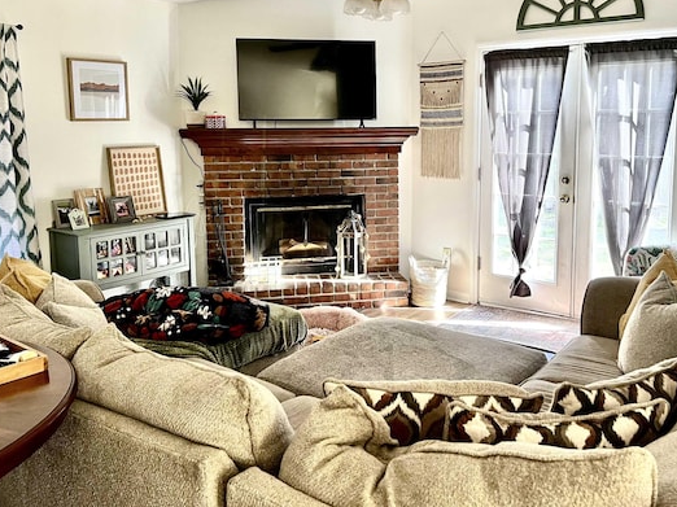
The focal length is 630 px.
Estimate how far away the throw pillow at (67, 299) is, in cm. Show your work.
Endpoints: (43, 290), (107, 325)
Physical size ≈ 28.0 cm
Size in pixels = √((107 − 43)² + (325 − 290)²) = 73 px
Depth = focal length × physical size / size in pixels = 630 × 28.0 / 73 = 241.6 cm
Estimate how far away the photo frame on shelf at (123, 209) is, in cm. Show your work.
Endpoints: (107, 210), (135, 210)
Physical size ≈ 19.7 cm
Size in pixels = 135 − 107 = 28 px
Depth = focal length × physical size / size in pixels = 630 × 19.7 / 28 = 443.2 cm
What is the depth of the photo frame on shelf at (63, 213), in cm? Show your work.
Endpoints: (63, 198), (63, 227)
Physical size ≈ 19.3 cm
Size in pixels = 227 − 198 = 29 px
Depth = focal length × physical size / size in pixels = 630 × 19.3 / 29 = 419.3 cm
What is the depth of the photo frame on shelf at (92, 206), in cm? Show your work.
Endpoints: (91, 187), (91, 225)
Physical size ≈ 26.0 cm
Size in pixels = 225 − 187 = 38 px
Depth = focal length × physical size / size in pixels = 630 × 26.0 / 38 = 431.1 cm
